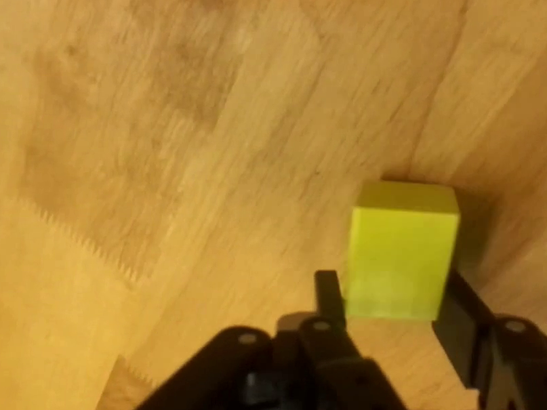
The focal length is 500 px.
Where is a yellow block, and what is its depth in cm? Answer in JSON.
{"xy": [406, 212], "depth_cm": 13.3}
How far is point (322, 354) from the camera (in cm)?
11.3
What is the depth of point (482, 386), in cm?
13.3
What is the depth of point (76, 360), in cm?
24.9
